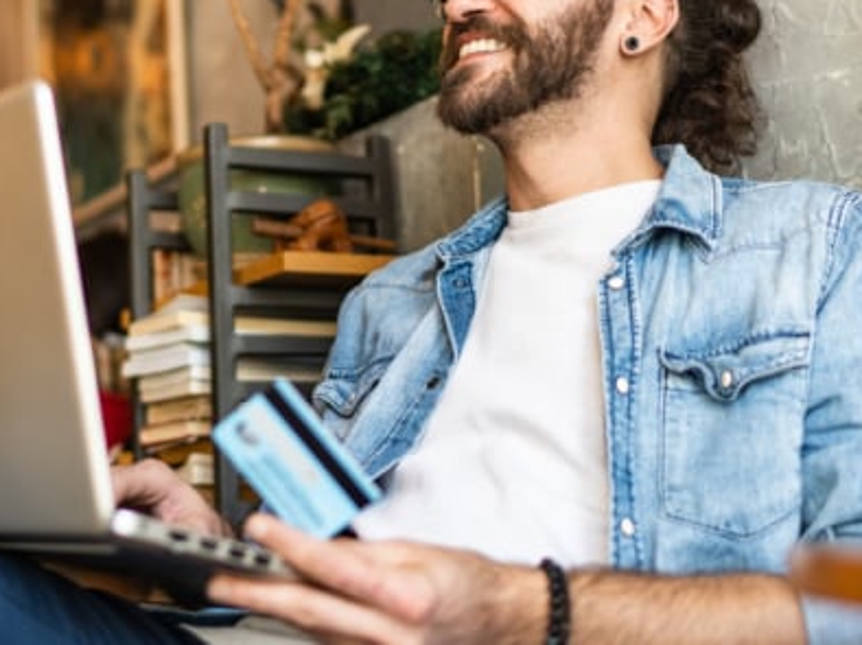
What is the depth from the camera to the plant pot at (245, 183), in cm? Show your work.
Edges: (178, 189), (334, 189)
Physical size across the view ~ 26.3 cm
Size in the image = 334 - 178 = 156 px
Focal length ~ 1660 px
Depth = focal length * physical size / size in the image = 1660 * 26.3 / 156 = 279.9 cm
